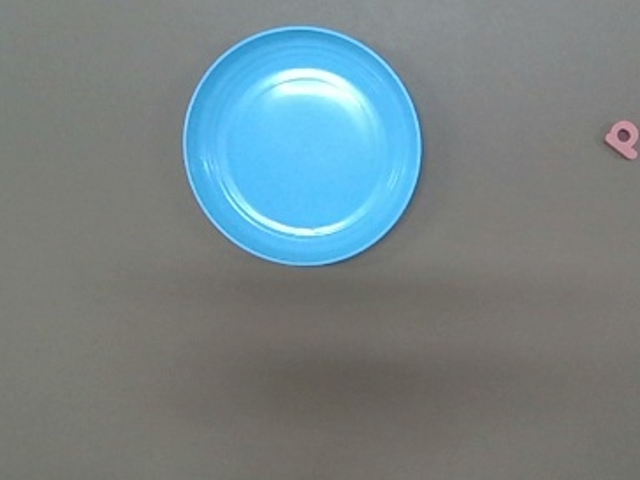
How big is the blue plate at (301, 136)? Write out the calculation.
True span ≈ 19.8 cm
Edge pixels: (183, 145), (421, 145)
Span in the image = 421 - 183 = 238 px
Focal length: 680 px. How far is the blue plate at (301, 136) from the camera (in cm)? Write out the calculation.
Distance from the camera = focal length × true span / span in the image = 680 × 19.8 / 238 = 56.6 cm
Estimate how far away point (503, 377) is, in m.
0.630
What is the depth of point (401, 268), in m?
0.611
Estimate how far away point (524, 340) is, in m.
0.623
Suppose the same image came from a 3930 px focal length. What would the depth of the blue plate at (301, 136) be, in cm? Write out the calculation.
Distance from the camera = focal length × true span / span in the image = 3930 × 19.8 / 238 = 326.9 cm
